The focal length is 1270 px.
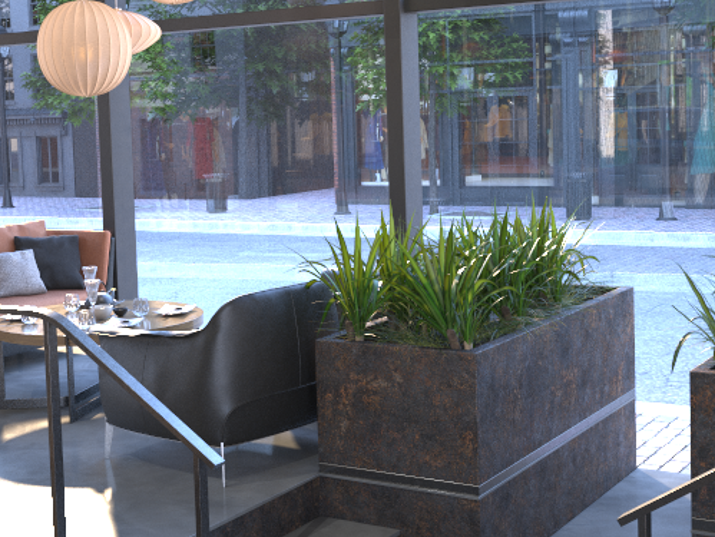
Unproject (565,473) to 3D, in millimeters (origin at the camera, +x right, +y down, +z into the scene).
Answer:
(884, 875, 5586)

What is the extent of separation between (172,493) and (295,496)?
48 centimetres

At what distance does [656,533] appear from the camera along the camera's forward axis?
5481mm

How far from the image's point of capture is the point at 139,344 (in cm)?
516

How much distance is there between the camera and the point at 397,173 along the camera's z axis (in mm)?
6888

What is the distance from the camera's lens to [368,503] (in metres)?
5.07

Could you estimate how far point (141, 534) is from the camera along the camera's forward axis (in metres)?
4.45

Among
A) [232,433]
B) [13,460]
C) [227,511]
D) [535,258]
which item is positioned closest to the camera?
[227,511]

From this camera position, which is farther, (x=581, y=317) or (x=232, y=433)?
(x=581, y=317)

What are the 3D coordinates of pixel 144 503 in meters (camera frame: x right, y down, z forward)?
(-0.81, 0.89, 4.80)

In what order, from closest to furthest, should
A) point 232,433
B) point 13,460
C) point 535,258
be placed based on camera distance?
point 232,433 → point 13,460 → point 535,258

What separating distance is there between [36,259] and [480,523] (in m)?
3.89

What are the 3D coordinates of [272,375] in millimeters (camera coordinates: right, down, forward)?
(-340, 428, 5096)

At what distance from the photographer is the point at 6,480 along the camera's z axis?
5.12 meters

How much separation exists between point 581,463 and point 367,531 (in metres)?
1.22

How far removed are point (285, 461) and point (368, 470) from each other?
1.45ft

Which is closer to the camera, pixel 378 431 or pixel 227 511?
pixel 227 511

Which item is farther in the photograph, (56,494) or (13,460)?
(13,460)

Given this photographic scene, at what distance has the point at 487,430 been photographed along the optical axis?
16.0 feet

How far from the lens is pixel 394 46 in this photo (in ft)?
22.3

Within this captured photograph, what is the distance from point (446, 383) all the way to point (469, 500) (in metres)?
0.45

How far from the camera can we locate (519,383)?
5121 millimetres

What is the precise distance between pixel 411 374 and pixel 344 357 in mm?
299
